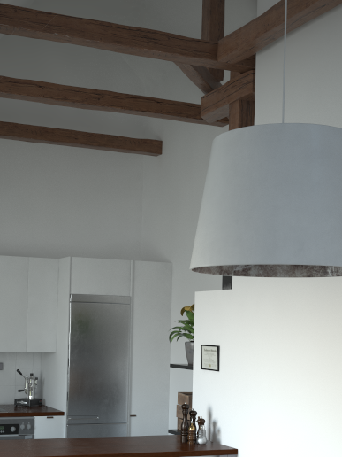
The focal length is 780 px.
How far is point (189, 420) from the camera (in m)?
5.553
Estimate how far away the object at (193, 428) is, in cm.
550.2
